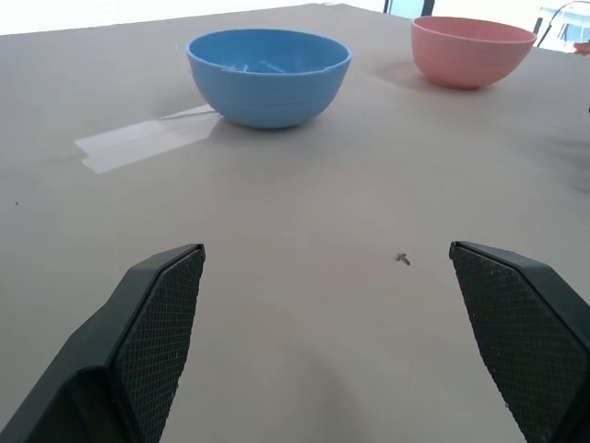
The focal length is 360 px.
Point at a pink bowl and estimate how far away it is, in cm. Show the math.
Pixel: (459, 53)
Opposite edges: (412, 47), (521, 60)
Apparent span = √((521 − 412)² + (60 − 47)²) = 110 px
Real span ≈ 11.3 cm
Depth = focal length × real span ÷ apparent span = 360 × 11.3 ÷ 110 = 37.0 cm
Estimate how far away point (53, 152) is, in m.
0.267
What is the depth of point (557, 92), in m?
0.428
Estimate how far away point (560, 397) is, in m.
0.062
